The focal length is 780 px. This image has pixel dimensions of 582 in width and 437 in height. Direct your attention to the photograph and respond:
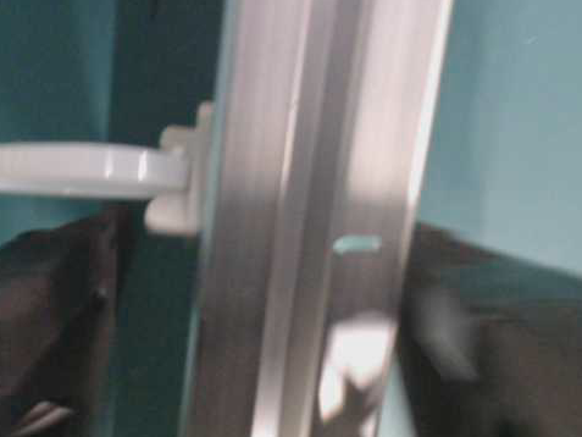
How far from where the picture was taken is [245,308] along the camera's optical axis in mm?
103

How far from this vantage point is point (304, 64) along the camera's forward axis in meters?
0.096

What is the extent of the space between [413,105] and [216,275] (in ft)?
0.110

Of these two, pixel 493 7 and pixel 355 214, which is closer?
pixel 355 214

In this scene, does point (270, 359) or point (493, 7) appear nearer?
point (270, 359)

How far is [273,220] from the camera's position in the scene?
10.1 cm

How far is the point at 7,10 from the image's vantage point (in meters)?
0.151

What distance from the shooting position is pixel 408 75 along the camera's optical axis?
9.8cm

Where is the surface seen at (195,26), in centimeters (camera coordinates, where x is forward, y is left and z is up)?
(15.1, 1.9, 3.8)

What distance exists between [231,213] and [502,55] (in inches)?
3.42

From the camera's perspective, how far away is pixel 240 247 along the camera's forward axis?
10.1cm

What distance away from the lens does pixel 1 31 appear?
0.152 m

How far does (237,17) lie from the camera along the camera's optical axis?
9.4cm

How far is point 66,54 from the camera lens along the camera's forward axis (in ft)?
0.507

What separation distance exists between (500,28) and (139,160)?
0.285 ft

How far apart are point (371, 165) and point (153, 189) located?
0.042 m

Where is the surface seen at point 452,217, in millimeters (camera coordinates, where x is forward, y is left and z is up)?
(171, -35, 0)

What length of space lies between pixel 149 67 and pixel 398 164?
71 mm

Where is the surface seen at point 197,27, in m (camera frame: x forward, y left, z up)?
(0.151, 0.018, 0.038)

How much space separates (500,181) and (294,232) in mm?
83

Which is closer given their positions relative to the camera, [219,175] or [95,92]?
[219,175]
